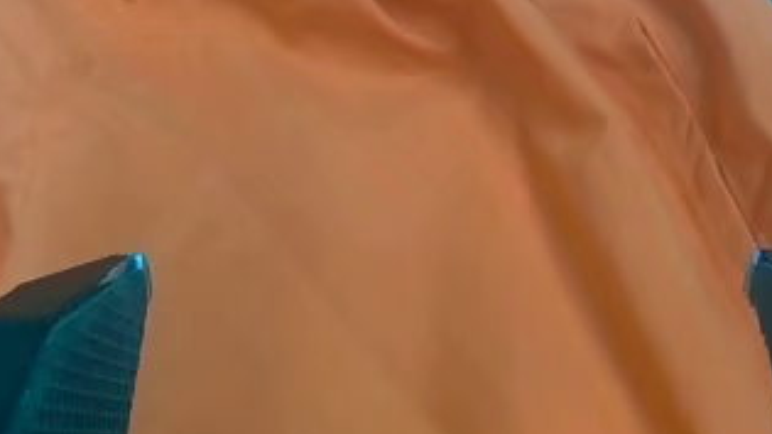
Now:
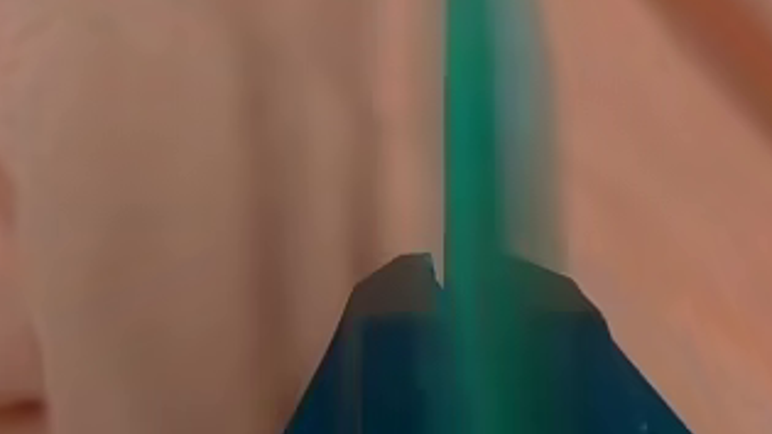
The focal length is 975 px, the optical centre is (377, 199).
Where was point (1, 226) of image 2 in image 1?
out of view
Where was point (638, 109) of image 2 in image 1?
[501, 300]
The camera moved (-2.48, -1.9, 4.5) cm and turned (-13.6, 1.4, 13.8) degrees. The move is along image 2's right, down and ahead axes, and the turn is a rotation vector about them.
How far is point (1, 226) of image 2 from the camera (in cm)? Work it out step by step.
Same point in image 1: out of view, so can't triangulate
Depth ~ 15.7 cm
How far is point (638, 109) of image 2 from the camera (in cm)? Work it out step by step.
Same point in image 1: (501, 300)
Lens distortion: small
With the camera's turn undone = (501, 300) rotated by (13.6, -1.4, -13.8) degrees = (470, 40)
Shift in x = 470 - 638 = -168 px
Pixels from centre = 470 - 377 = 93 px
Depth = (focal length * move right - pixels from centre * move ahead) / shift = (975 * (-2.48) - 93 * 4.5) / (-168) = (-2418 - 418.5) / (-168) = -2836.5 / (-168) = 16.9 cm
